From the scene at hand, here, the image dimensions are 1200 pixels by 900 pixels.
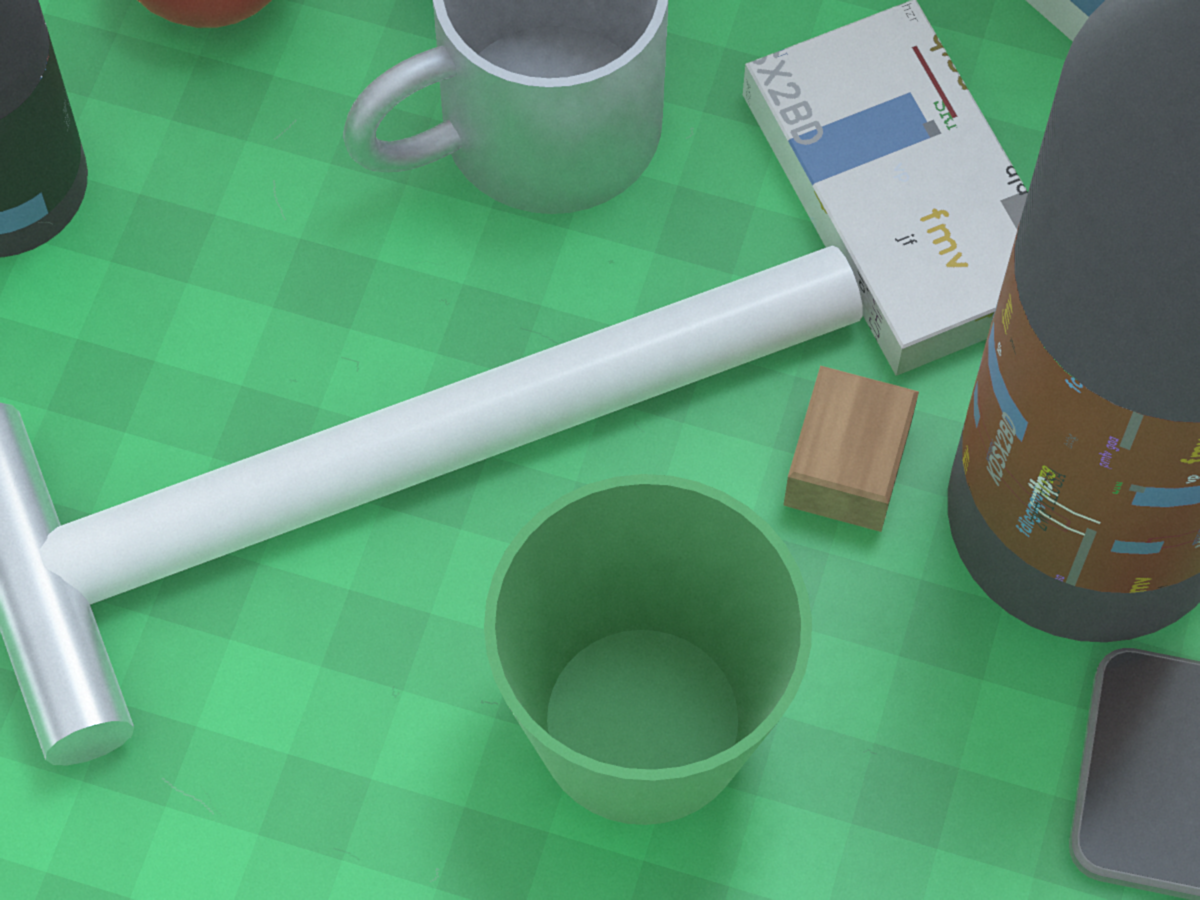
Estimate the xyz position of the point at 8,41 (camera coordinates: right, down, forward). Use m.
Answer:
(-0.172, -0.119, 0.861)

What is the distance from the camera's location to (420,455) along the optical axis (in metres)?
0.891

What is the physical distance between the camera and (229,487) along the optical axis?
0.882 meters

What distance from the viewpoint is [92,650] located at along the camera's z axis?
0.863 m

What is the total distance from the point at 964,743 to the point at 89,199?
12.93 inches

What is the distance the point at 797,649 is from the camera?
0.805 meters

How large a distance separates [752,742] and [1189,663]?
16.1 cm

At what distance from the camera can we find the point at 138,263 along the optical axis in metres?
0.942

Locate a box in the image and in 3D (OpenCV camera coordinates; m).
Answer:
(895,176), at (0.093, -0.086, 0.933)

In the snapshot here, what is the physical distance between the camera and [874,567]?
0.900 meters

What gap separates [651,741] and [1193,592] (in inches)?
6.54

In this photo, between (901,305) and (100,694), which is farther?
(901,305)

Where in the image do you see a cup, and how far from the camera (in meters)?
(647, 641), 0.885 meters

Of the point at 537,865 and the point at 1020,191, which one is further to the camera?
the point at 1020,191

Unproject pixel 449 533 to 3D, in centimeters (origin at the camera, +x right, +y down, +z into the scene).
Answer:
(-4.6, 2.6, 90.4)

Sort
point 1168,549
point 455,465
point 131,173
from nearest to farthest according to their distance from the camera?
point 1168,549 < point 455,465 < point 131,173

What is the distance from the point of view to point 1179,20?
66.1cm

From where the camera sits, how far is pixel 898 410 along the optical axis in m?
0.895

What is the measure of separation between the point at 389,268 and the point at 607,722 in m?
0.169
